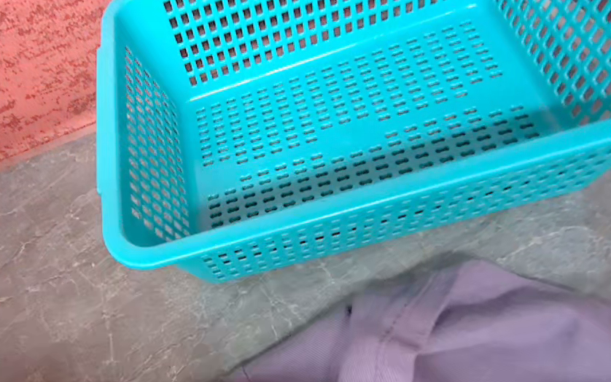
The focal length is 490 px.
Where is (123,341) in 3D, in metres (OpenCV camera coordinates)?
(-0.141, 0.109, 0.353)

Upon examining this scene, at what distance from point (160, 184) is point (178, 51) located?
139 mm

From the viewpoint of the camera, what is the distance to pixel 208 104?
18.72 inches

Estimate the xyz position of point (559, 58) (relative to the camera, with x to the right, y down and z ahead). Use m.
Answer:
(0.174, -0.085, 0.412)

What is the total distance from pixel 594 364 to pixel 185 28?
0.374 metres

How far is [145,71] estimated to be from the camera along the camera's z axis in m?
0.421

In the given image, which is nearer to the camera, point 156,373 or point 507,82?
point 156,373

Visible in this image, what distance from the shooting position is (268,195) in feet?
1.341

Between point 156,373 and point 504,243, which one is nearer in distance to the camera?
point 156,373

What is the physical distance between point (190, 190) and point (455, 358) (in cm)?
23.3

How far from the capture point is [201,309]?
363 mm

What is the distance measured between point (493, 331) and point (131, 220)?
0.761ft

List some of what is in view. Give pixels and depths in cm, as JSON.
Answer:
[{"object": "trousers", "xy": [458, 374], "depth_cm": 31.1}]

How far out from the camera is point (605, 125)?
28.1 centimetres

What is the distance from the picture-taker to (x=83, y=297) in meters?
0.378

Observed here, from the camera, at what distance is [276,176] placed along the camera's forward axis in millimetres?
419

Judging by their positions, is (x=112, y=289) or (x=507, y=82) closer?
(x=112, y=289)

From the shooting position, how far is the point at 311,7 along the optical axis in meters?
0.462
